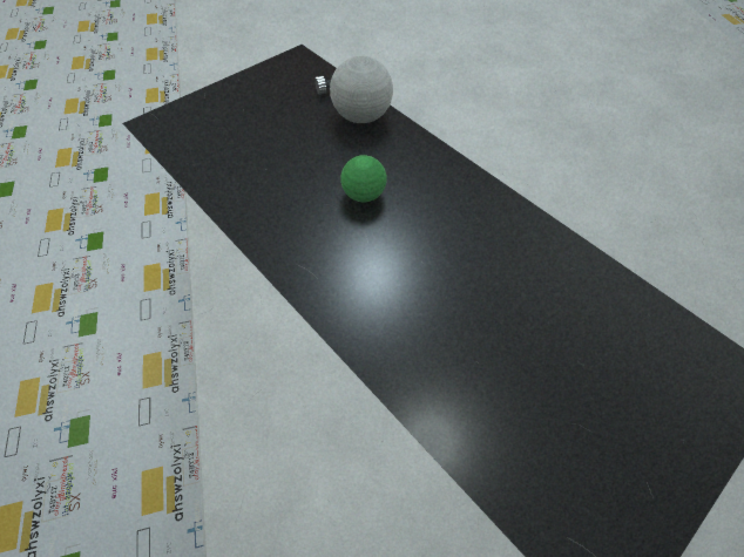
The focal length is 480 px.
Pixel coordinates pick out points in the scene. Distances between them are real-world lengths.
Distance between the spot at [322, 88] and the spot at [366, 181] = 0.18 m
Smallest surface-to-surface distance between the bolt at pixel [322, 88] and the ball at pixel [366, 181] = 0.14 m
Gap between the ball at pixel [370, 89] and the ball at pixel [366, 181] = 0.07 m
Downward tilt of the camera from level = 56°
